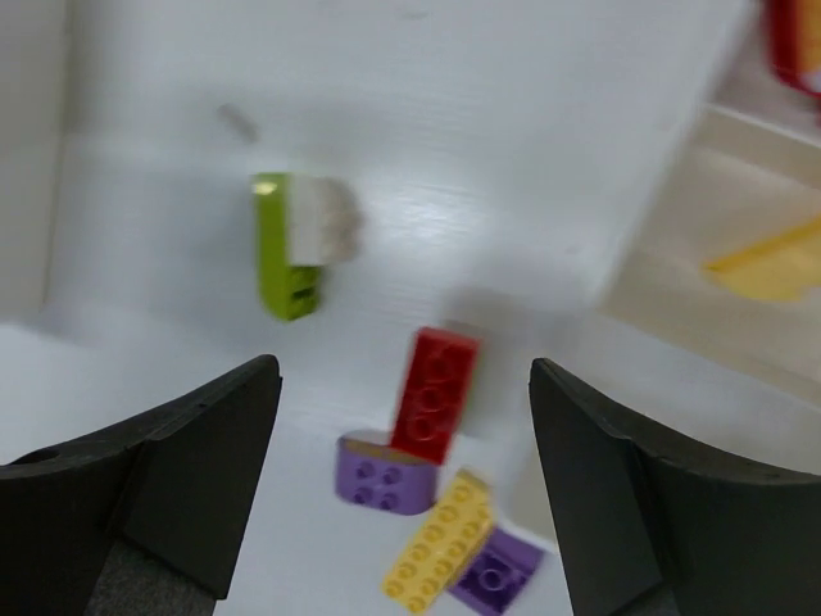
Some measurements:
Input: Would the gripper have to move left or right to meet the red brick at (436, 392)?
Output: To grasp the red brick at (436, 392), the jaws have to slide right.
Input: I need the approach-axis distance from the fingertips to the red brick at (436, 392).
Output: For the fingertips to be even with the red brick at (436, 392), the arm must advance 4.5 centimetres.
